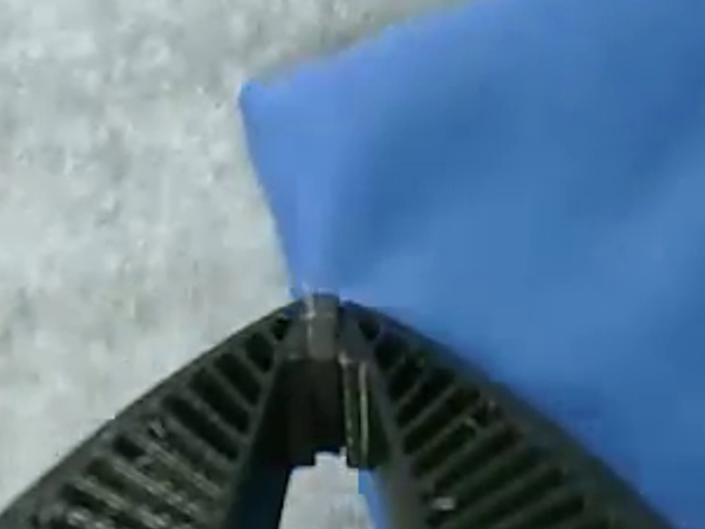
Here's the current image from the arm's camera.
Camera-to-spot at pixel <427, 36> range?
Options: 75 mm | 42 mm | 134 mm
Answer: 134 mm
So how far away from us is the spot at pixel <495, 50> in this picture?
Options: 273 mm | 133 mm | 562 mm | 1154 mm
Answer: 133 mm
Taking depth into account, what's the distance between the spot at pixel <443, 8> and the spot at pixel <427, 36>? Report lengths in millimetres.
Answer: 11 mm
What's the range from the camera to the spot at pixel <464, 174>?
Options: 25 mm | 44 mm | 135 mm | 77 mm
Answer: 135 mm
